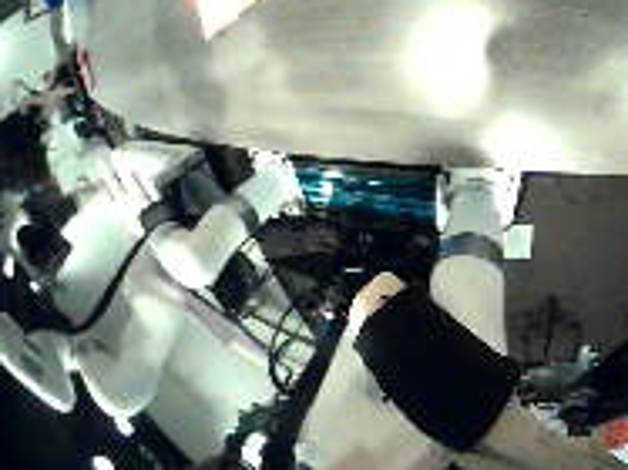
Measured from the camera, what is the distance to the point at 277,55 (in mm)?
305

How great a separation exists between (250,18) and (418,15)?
246 millimetres

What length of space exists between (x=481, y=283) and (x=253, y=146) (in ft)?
1.423

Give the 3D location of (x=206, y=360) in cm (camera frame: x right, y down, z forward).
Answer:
(-205.6, 234.6, 457.3)

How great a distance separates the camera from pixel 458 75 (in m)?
0.197

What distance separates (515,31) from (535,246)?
4.517 feet

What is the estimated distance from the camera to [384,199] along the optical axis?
0.498m

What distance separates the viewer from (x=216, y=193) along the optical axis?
1.509 metres

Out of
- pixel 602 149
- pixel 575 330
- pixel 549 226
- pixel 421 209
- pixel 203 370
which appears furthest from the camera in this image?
pixel 203 370

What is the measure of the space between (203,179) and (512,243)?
1.804m

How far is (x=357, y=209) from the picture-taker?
56.6 cm

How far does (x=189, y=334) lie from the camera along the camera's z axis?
15.376ft

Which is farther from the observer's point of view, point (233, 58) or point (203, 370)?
point (203, 370)

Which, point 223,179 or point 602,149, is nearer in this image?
point 602,149

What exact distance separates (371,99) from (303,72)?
10.4 cm

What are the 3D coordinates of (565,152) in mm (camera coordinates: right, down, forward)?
(275, -78, 178)

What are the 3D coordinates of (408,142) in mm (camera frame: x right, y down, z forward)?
(116, -115, 289)

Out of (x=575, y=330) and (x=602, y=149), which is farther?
(x=575, y=330)

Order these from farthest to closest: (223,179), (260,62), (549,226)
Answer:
(223,179)
(549,226)
(260,62)

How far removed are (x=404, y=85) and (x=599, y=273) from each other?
5.628 ft

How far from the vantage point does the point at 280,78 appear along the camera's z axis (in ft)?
1.082

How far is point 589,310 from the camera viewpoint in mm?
1092

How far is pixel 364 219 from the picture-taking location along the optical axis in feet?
1.877
